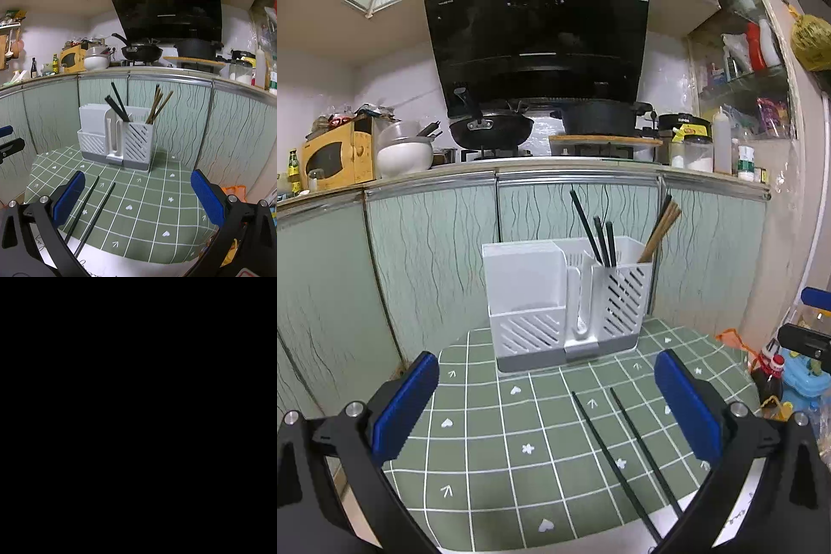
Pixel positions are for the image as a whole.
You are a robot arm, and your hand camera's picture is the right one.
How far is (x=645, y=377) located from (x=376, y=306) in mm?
851

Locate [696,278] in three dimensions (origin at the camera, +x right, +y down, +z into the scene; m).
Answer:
(0.455, 0.001, 0.746)

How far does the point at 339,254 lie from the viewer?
0.562 meters

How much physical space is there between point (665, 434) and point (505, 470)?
0.198m

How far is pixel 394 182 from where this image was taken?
64.2 centimetres

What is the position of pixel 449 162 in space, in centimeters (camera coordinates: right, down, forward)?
(-46.3, -51.5, 102.2)

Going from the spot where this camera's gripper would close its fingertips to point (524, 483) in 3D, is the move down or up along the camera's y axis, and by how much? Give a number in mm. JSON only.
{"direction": "down", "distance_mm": 182}

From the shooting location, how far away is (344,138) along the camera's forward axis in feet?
2.285

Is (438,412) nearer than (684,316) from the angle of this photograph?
Yes

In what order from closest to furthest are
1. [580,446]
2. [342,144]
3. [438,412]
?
1. [580,446]
2. [438,412]
3. [342,144]

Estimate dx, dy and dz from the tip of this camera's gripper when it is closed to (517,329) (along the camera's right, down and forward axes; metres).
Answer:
(-0.044, 0.033, 0.219)

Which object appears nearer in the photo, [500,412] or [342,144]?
[500,412]

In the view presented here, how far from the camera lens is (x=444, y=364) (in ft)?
1.275

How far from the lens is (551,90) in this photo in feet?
3.196

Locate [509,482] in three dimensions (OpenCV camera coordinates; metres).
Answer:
(-0.045, 0.219, 0.214)

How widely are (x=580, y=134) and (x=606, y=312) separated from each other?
2.410 ft

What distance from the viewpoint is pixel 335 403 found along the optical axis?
1.561 feet

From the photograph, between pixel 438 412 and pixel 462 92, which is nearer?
pixel 438 412

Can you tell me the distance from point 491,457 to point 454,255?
60.0 centimetres

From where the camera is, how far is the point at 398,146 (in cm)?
59.9

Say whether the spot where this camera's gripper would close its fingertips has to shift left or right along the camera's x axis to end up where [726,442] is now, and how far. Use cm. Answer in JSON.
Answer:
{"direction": "right", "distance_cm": 5.6}

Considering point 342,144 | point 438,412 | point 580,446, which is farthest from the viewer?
point 342,144

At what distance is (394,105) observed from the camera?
100.7 centimetres

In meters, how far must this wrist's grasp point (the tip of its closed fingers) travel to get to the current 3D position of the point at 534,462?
0.203

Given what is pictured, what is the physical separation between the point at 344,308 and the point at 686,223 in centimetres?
103.3

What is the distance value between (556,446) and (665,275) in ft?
2.028

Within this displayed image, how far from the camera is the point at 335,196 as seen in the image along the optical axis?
20.65 inches
